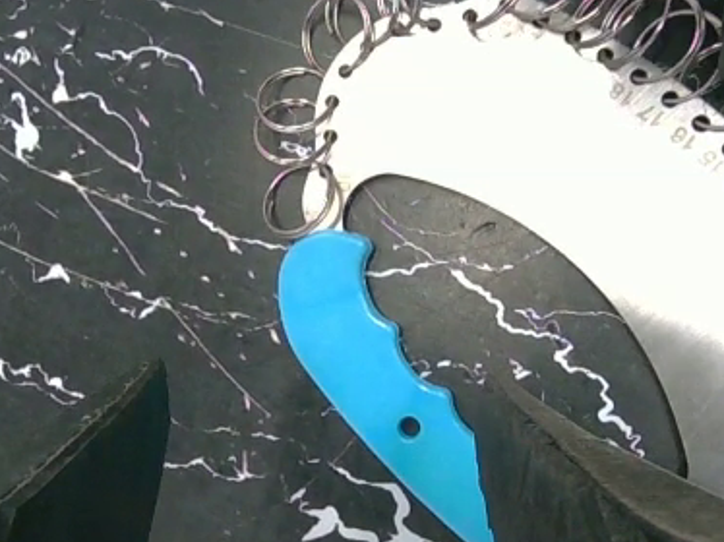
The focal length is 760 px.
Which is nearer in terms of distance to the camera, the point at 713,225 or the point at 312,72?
the point at 713,225

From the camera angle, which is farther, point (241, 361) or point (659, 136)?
point (241, 361)

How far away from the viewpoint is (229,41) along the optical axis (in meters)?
0.23

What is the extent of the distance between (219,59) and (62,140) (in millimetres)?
59

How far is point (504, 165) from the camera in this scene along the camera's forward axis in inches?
8.05

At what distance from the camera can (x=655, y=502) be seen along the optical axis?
0.272 feet

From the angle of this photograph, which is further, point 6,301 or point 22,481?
point 6,301

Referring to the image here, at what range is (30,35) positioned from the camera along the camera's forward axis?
0.798ft

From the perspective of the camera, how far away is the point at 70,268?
0.24 m

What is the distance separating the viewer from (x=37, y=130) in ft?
0.79

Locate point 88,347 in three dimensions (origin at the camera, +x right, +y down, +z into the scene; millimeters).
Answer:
(-87, 24, 235)

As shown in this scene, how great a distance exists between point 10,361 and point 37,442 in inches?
6.30

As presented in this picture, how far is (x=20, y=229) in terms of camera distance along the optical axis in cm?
24.2

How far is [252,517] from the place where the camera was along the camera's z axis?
0.22 metres

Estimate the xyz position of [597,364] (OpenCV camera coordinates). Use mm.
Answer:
(61, 24, 199)

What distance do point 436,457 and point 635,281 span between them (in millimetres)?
69

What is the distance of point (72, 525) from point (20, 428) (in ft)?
0.55

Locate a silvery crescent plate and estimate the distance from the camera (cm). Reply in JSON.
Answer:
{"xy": [626, 188], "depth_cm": 19.8}
